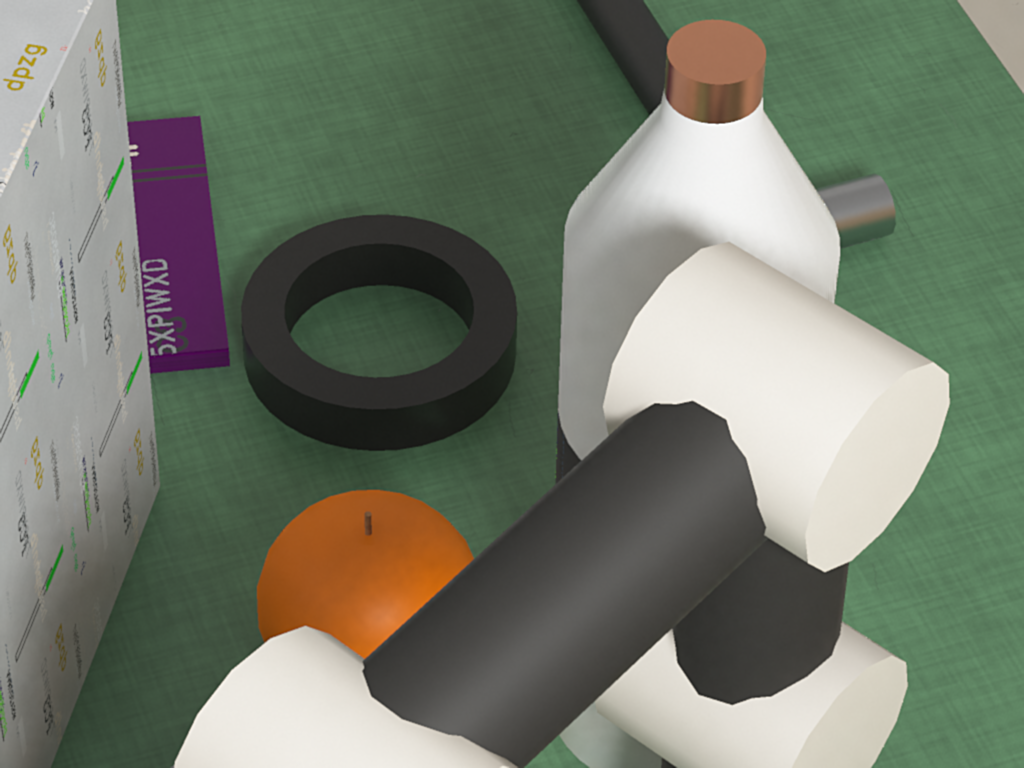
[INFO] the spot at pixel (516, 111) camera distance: 57.3 inches
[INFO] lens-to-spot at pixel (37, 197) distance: 42.2 inches
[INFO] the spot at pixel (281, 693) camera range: 35.6 inches
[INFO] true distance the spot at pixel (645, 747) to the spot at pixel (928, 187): 13.7 inches
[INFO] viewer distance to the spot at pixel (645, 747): 46.6 inches
